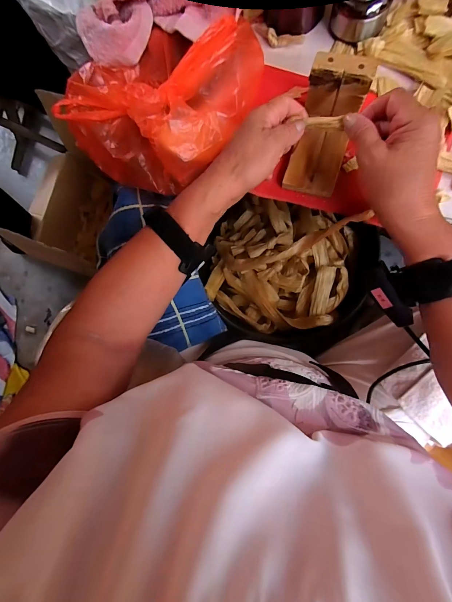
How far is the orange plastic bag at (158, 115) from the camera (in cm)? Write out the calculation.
Edges: (97, 166), (244, 20)
Real size ≈ 26.3 cm
Apparent size = √((244 − 97)² + (166 − 20)²) = 207 px
Focal length ≈ 280 px
Depth = focal length × real size ÷ apparent size = 280 × 26.3 ÷ 207 = 35.6 cm
